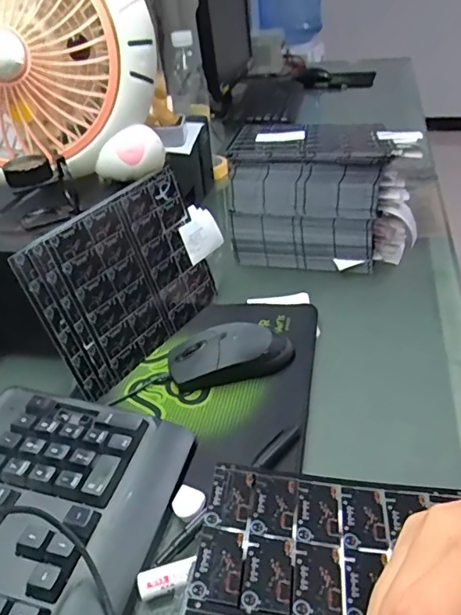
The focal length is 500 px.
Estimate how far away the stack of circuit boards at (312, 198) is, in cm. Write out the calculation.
Edge pixels: (226, 153), (423, 155)
Physical span ≈ 24.0 cm
Span in the image = sqrt((423 - 226)^2 + (155 - 153)^2) = 197 px
Depth = focal length * physical span / span in the image = 500 * 24.0 / 197 = 60.9 cm
